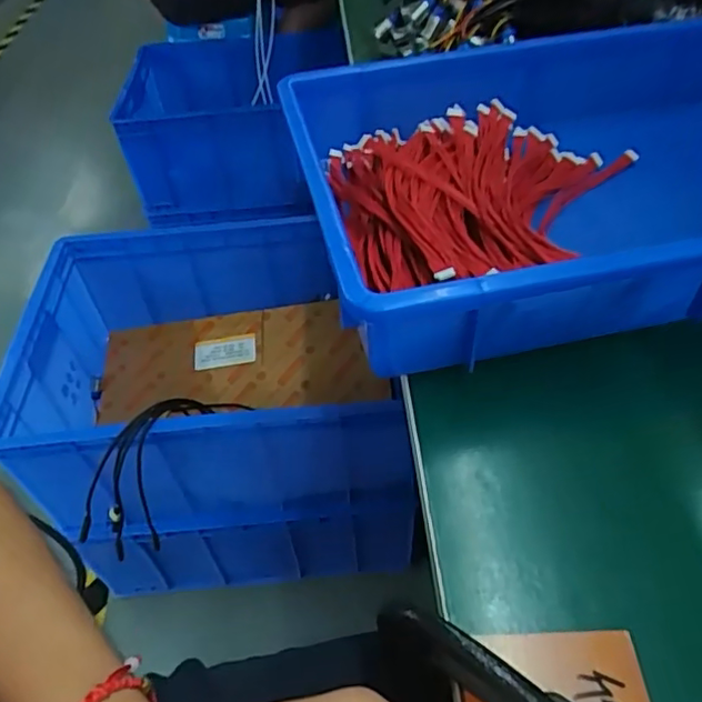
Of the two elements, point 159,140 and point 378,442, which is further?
point 159,140

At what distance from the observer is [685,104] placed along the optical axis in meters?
0.590

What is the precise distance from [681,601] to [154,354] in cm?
86.9

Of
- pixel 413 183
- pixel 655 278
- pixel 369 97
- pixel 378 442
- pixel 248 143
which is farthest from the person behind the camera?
pixel 248 143

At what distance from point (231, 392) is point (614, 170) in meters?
0.632

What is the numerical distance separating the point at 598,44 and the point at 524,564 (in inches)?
17.76

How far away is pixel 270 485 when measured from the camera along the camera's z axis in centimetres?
85.4

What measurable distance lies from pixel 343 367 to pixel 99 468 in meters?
0.368

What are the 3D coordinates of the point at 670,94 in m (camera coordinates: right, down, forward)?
(0.296, -0.237, 0.581)

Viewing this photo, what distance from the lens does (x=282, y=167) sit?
1.366m

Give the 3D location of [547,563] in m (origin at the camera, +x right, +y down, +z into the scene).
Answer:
(0.096, 0.104, 0.308)

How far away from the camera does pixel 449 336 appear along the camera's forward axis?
356 millimetres

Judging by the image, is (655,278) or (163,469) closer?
(655,278)

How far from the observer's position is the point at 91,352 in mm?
1037

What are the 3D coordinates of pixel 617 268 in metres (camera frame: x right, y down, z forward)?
(0.142, -0.044, 0.335)

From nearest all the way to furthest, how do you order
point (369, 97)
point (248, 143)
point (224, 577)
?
point (369, 97) → point (224, 577) → point (248, 143)

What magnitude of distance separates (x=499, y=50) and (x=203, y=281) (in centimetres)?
68.9

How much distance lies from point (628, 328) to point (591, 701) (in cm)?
22.7

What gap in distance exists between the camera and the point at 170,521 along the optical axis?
866mm

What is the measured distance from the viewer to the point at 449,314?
0.338m

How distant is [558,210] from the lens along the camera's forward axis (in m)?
0.492

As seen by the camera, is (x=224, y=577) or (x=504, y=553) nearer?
(x=504, y=553)

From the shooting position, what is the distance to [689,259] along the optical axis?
34.8 centimetres
